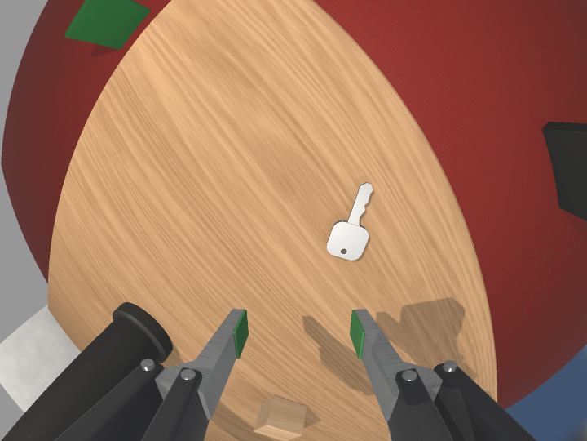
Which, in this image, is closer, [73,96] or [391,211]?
[391,211]

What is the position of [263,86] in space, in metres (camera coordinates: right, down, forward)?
(-0.018, -0.081, 0.122)

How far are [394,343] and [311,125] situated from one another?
18.8cm

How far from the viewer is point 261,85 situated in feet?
0.400

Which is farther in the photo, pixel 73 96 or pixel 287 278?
pixel 73 96

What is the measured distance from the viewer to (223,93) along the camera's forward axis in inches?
4.98

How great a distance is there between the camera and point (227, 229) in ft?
0.518

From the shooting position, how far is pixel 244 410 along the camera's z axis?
0.865 ft

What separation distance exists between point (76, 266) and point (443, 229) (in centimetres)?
43.8

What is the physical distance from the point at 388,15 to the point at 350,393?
1.308 meters

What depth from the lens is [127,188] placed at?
6.40 inches

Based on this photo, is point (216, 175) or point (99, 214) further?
point (99, 214)

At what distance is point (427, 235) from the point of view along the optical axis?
0.136 meters

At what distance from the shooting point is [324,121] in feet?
0.407

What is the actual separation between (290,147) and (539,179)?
1602 millimetres

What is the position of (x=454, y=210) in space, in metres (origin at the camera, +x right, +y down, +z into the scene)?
(0.107, -0.007, 0.127)

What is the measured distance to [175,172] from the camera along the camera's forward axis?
15.0 cm

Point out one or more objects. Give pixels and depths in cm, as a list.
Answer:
- key (350, 229): 13.9 cm
- cube (280, 419): 19.9 cm
